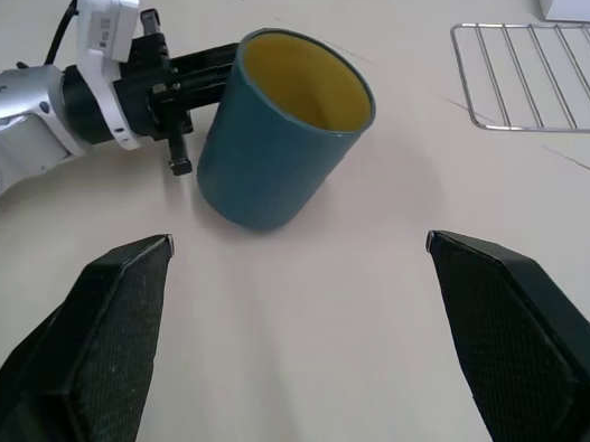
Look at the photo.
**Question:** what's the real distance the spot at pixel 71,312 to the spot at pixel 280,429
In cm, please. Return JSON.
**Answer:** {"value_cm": 19.7}

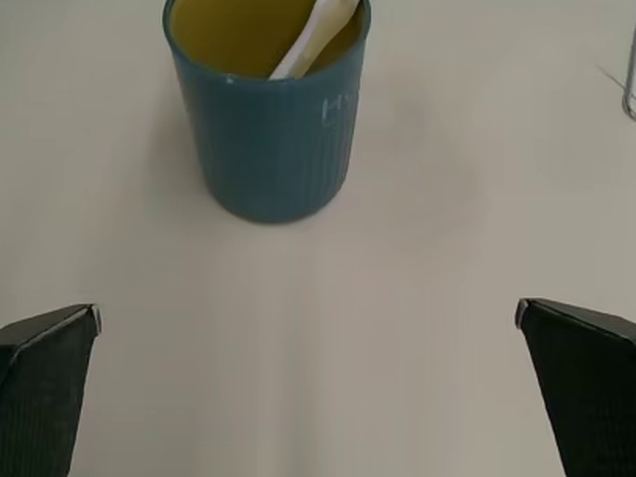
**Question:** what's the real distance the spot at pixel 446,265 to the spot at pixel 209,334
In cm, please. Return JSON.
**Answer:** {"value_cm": 11.7}

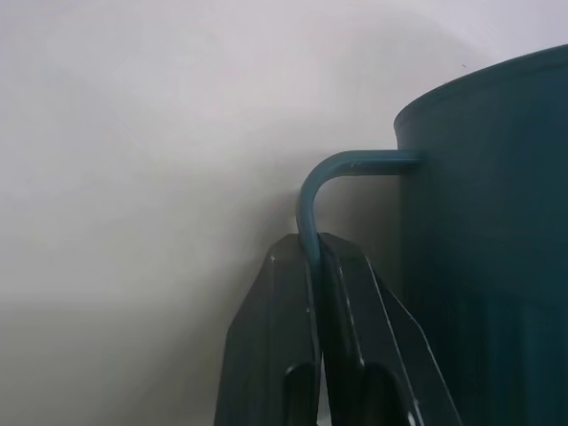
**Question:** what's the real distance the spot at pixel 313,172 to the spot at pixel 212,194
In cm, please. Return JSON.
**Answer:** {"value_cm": 3.4}

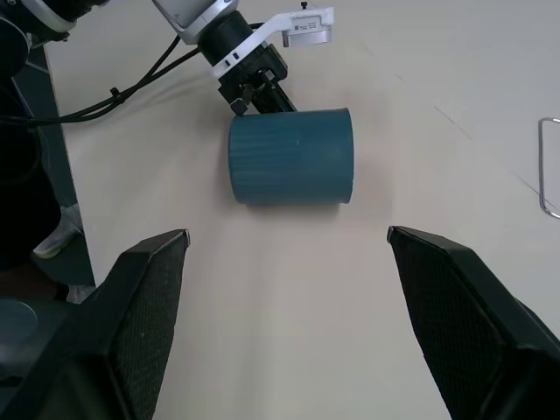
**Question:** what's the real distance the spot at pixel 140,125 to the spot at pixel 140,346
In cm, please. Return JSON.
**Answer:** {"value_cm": 33.5}

